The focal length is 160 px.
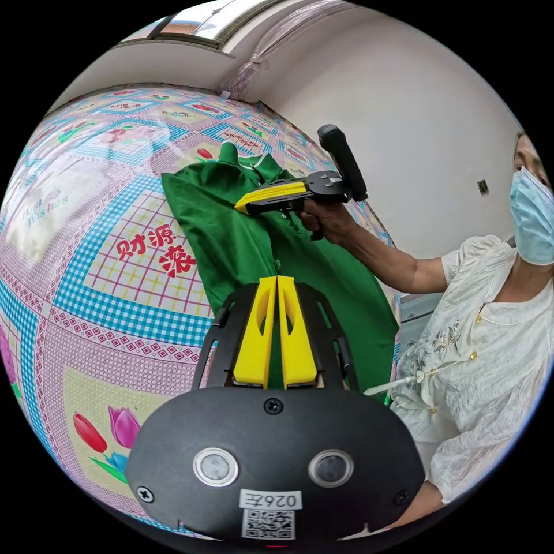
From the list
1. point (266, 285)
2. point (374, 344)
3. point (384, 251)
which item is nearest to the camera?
point (266, 285)

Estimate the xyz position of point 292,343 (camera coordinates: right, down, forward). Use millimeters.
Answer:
(7, 30, 76)

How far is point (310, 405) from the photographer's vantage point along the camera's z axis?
46 millimetres

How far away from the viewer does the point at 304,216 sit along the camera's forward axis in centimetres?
24.7

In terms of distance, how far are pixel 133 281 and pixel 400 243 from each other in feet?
5.212

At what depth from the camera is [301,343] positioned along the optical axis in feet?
0.251

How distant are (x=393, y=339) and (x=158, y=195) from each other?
31.05 inches

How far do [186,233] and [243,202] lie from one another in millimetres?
99

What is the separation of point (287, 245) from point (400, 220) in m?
1.277

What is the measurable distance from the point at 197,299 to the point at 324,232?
8.99 inches

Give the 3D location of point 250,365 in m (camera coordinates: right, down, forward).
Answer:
(-0.013, 0.037, 0.066)

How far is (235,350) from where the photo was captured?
0.072 m

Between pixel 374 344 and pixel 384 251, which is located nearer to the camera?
pixel 384 251

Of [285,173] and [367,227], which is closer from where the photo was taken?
[285,173]

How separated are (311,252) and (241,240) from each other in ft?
0.626

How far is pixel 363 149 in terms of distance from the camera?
2.959ft

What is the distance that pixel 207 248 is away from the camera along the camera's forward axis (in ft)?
0.665

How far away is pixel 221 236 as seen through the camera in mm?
214

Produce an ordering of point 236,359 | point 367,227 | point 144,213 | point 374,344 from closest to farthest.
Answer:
point 236,359
point 144,213
point 374,344
point 367,227

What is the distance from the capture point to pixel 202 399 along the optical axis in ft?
0.151

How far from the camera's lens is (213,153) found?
315 millimetres

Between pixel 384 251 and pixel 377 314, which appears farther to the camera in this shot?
pixel 377 314

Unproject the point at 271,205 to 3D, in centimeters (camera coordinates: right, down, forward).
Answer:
(-1.1, -11.4, 22.4)
